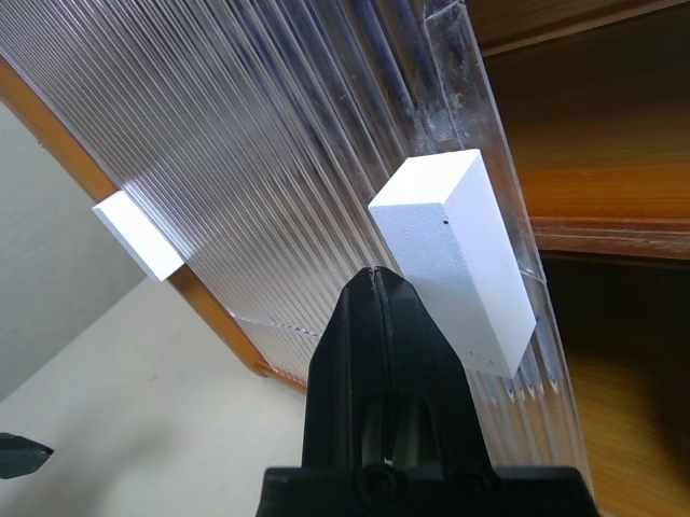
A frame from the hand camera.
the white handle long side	5.4 cm
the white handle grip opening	2.3 cm
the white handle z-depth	8.4 cm
